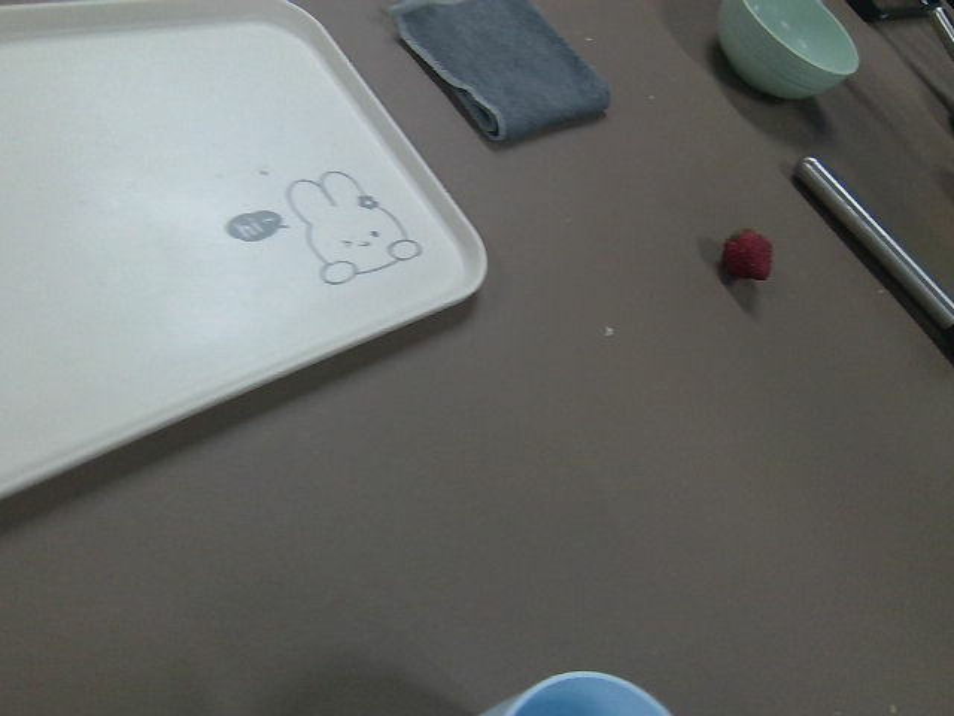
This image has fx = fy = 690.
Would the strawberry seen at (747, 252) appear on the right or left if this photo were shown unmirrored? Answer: right
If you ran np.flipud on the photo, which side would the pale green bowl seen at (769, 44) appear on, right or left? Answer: right
